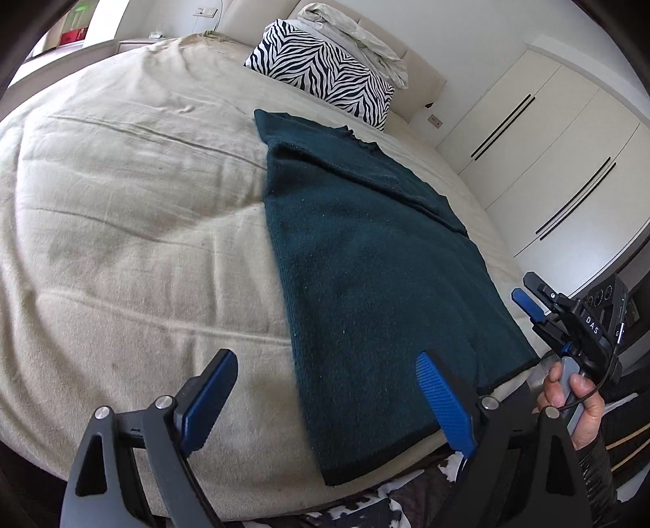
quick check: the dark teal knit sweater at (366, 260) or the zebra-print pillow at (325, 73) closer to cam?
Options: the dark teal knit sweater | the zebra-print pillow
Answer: the dark teal knit sweater
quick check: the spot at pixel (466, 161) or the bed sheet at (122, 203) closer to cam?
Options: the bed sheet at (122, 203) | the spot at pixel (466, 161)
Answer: the bed sheet at (122, 203)
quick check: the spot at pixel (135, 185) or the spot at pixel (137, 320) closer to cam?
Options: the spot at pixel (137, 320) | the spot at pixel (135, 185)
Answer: the spot at pixel (137, 320)
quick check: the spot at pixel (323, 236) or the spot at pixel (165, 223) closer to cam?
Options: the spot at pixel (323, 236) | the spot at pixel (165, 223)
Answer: the spot at pixel (165, 223)
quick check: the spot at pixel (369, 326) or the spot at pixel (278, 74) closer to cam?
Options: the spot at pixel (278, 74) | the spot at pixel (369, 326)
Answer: the spot at pixel (369, 326)
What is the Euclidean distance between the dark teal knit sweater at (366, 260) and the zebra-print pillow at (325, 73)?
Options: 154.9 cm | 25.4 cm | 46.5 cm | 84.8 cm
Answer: 84.8 cm
